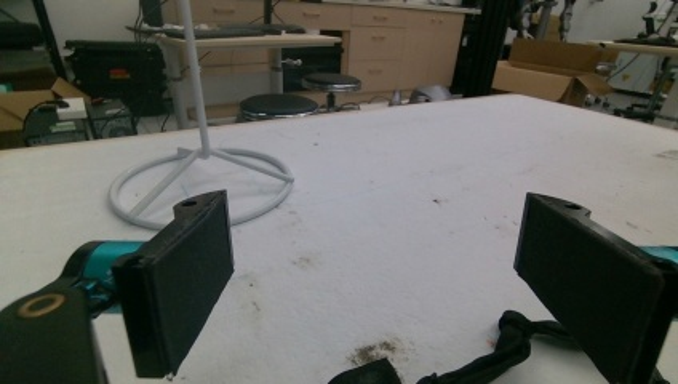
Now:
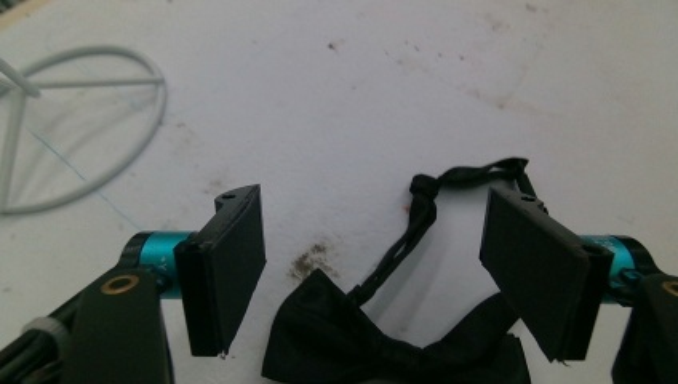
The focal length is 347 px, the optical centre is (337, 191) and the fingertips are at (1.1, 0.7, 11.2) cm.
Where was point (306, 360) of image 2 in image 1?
out of view
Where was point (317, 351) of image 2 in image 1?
out of view
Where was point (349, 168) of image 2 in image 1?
[435, 288]
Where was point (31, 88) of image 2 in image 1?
[207, 151]
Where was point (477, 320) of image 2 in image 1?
out of view
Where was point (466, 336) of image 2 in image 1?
out of view
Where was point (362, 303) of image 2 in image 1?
out of view
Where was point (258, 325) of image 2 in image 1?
out of view
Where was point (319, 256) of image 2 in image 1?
[386, 353]
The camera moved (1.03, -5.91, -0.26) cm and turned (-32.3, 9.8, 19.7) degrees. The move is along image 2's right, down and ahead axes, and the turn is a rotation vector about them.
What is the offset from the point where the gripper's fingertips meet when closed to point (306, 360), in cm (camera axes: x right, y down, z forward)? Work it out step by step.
Match in image 1: out of view, so can't triangulate
Depth ≈ 14.4 cm
Right of the camera = (x - centre x) · depth / focal length = (306 - 337) · 14.4 / 347 = -1.3 cm
Down from the camera = (y - centre y) · depth / focal length = (360 - 191) · 14.4 / 347 = 7.0 cm
From the fingertips = (right, down, depth) - fingertips = (-1.3, 7.0, 14.4) - (1.1, 0.7, 11.2) = (-2.4, 6.3, 3.2) cm
Would closing now pinch that exact spot? no
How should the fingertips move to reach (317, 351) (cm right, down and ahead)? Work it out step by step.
Match in image 1: out of view, so can't triangulate
Depth ≈ 14.5 cm
Right of the camera = (x - centre x) · depth / focal length = (317 - 337) · 14.5 / 347 = -0.8 cm
Down from the camera = (y - centre y) · depth / focal length = (351 - 191) · 14.5 / 347 = 6.7 cm
From the fingertips = (right, down, depth) - fingertips = (-0.8, 6.7, 14.5) - (1.1, 0.7, 11.2) = (-1.9, 6.0, 3.3) cm
Would closing now pinch that exact spot? no
